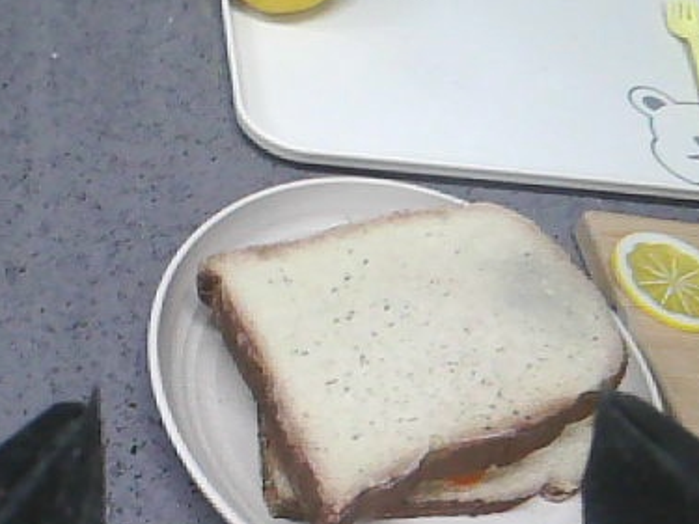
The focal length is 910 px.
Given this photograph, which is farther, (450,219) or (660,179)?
(660,179)

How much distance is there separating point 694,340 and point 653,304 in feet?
0.075

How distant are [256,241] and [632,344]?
0.159m

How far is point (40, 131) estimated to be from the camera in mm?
404

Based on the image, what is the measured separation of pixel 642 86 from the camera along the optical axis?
0.584 m

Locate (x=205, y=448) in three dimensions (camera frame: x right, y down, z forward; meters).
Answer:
(-0.048, 0.063, 0.309)

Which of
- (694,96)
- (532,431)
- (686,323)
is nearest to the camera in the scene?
(532,431)

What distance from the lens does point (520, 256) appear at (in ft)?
1.170

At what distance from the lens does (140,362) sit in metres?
0.335

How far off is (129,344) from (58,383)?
30 millimetres

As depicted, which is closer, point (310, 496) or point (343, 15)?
point (310, 496)

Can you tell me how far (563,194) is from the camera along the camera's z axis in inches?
19.01

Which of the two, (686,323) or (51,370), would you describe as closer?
(51,370)

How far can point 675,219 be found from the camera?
49.6 centimetres

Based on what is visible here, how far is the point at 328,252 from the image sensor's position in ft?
1.099

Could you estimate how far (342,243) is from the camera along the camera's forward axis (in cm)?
34.0

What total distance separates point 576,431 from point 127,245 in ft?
0.627

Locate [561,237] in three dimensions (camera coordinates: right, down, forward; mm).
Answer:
(106, -12, 457)

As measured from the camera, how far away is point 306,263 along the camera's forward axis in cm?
32.9

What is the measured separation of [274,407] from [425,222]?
0.344ft

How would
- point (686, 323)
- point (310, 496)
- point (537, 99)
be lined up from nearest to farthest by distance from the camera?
point (310, 496) < point (686, 323) < point (537, 99)

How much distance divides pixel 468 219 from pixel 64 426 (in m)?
0.281

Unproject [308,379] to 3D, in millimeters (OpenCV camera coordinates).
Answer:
(-13, 38, 295)
